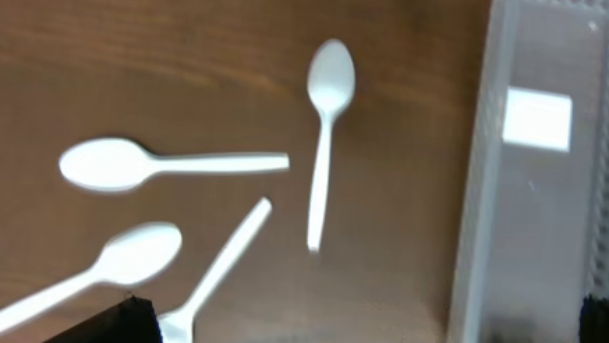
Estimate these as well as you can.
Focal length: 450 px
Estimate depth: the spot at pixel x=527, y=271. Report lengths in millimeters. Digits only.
339
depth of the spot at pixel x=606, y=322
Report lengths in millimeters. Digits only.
79
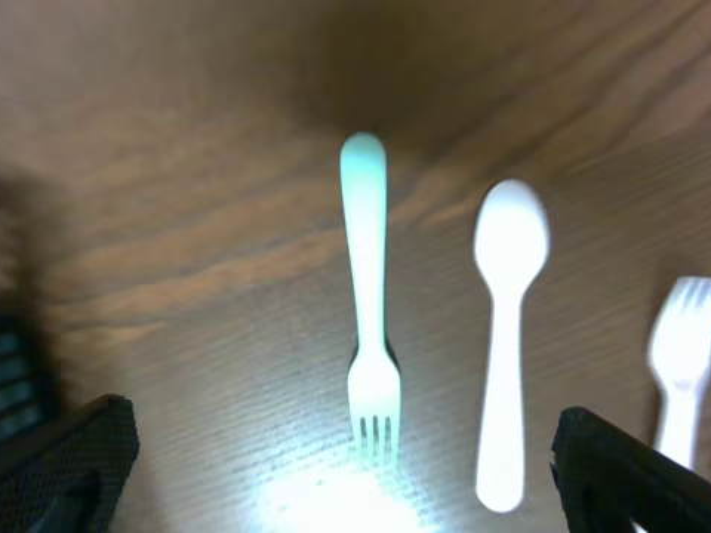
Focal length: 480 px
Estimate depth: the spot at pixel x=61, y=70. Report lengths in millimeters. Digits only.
248
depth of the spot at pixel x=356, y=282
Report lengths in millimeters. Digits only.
243
